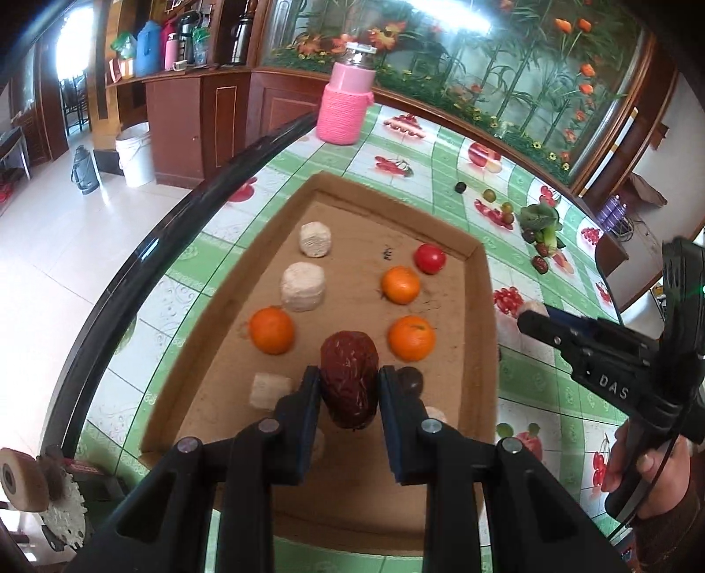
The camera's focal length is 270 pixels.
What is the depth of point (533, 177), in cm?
47.2
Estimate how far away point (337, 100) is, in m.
0.331
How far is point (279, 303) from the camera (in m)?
0.208
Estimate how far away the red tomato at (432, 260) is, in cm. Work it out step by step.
Actual size ≈ 3.2 cm
Endpoints: (416, 249), (442, 268)
Size in pixels = √((442 − 416)² + (268 − 249)²) = 32 px
Distance from the camera = focal length × actual size ÷ size in pixels = 270 × 3.2 ÷ 32 = 27.0 cm
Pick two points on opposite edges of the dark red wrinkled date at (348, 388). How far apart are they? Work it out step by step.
Actual size ≈ 4.4 cm
Endpoints: (346, 429), (351, 331)
Size in pixels = √((351 − 346)² + (429 − 331)²) = 98 px
